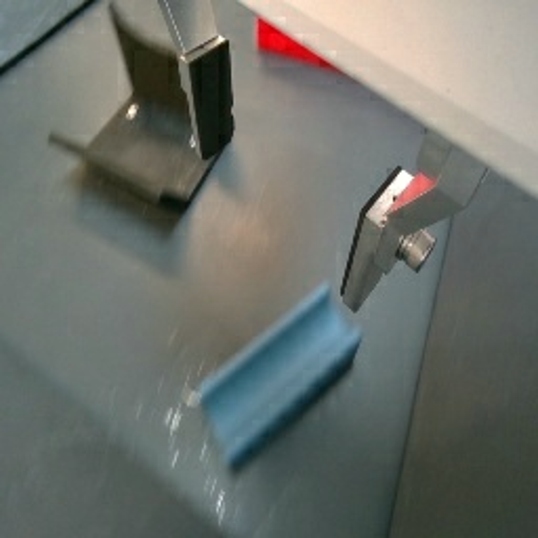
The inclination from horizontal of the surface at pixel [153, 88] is 88°.
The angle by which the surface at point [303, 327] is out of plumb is 55°.
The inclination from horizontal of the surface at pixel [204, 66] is 78°.
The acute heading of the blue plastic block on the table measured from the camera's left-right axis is 34°.
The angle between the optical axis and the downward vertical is 34°.
